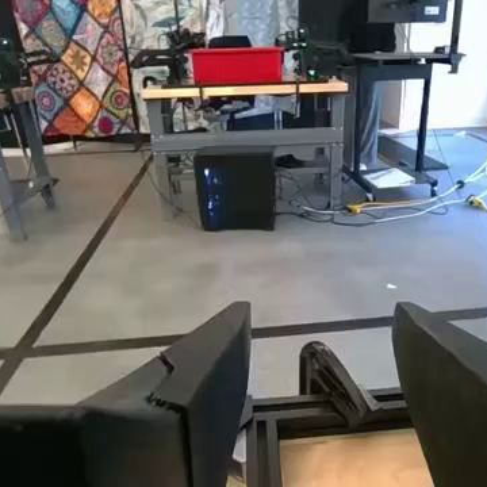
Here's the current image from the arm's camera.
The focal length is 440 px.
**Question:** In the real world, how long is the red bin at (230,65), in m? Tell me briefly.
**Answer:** About 0.55 m.

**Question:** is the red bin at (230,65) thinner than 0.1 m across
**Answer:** no

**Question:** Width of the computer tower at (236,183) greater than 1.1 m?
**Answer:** no

